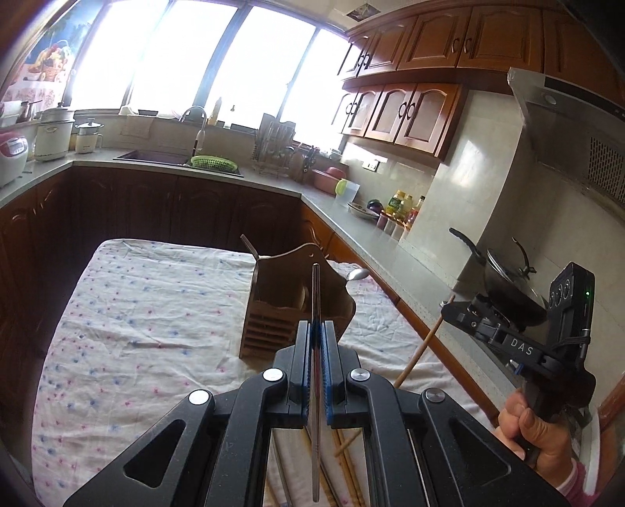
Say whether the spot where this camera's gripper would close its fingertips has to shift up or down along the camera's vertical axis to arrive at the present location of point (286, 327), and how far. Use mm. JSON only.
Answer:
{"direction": "down", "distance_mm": 61}

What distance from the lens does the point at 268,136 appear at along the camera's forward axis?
4.742 feet

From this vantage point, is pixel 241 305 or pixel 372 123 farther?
pixel 372 123

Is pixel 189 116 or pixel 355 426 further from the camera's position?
pixel 189 116

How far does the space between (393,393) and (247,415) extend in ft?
0.152

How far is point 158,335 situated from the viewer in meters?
0.303

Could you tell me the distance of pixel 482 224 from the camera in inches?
31.00

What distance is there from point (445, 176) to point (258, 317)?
42.84 inches

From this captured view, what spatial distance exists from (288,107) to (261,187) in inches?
33.23

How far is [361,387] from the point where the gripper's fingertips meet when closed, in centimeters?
6.0

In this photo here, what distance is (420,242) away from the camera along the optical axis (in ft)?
3.610

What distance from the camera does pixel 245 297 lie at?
0.482m

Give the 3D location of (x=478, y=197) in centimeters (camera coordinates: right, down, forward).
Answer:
(66.4, -25.4, 81.4)

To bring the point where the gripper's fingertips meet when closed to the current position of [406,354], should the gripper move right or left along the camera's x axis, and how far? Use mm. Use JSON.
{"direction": "right", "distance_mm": 186}

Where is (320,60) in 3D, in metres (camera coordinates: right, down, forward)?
(0.046, -1.495, 1.382)

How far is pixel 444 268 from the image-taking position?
0.964 metres

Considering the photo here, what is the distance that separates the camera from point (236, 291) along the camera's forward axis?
1.607ft

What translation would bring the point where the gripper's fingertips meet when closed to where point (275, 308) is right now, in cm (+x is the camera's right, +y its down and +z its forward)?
(-5.0, 2.9, 18.8)

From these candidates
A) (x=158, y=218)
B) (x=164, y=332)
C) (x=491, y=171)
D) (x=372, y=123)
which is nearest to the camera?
(x=164, y=332)

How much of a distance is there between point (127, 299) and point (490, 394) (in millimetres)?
758

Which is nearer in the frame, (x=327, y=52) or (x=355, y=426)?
(x=355, y=426)

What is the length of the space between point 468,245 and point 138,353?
3.372ft

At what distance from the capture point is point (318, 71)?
1.426 metres

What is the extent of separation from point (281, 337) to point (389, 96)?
1.713 meters

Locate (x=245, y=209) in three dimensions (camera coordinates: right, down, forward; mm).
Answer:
(-336, -252, 1160)

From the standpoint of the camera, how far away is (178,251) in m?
0.538

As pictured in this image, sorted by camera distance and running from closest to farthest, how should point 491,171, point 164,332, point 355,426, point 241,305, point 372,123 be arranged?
1. point 355,426
2. point 164,332
3. point 241,305
4. point 491,171
5. point 372,123
